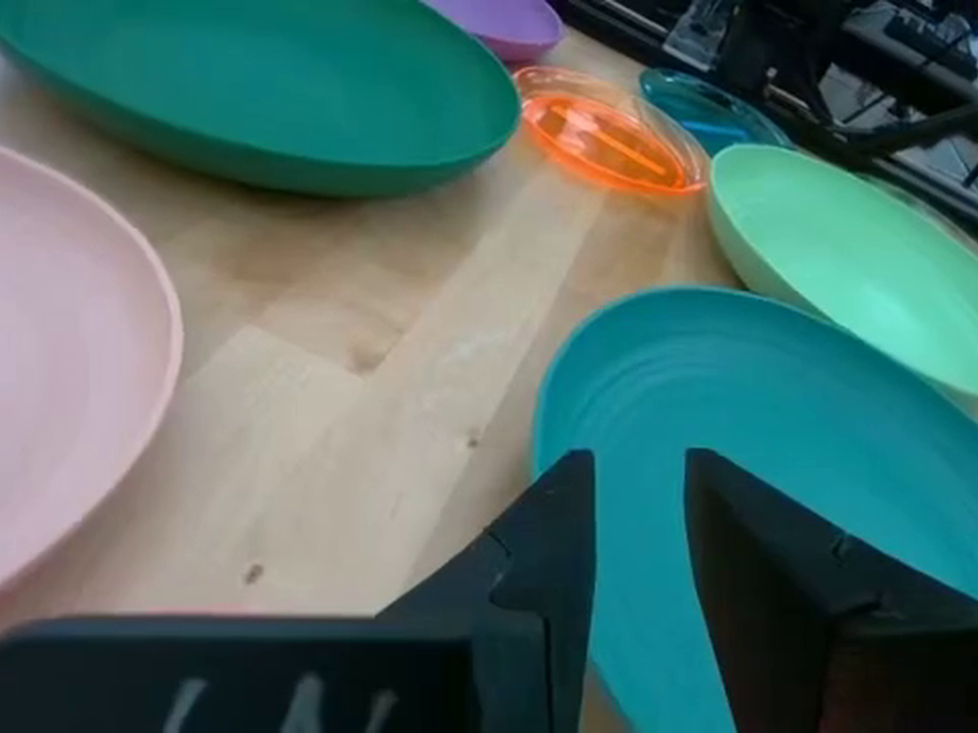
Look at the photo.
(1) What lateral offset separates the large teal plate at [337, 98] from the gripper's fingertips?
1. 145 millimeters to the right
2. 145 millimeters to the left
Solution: 2
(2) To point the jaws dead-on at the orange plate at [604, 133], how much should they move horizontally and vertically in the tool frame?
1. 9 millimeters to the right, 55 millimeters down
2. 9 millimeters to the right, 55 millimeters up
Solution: 2
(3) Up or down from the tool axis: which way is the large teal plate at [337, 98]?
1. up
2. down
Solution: 1
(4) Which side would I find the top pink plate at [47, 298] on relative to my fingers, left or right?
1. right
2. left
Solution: 2
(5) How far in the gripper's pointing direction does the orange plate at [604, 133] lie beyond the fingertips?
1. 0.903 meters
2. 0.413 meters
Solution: 2
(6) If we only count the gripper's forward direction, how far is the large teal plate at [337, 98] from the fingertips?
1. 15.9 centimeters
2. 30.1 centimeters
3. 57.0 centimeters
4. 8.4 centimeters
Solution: 2
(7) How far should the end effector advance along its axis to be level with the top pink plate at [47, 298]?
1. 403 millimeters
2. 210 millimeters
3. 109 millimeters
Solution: 3
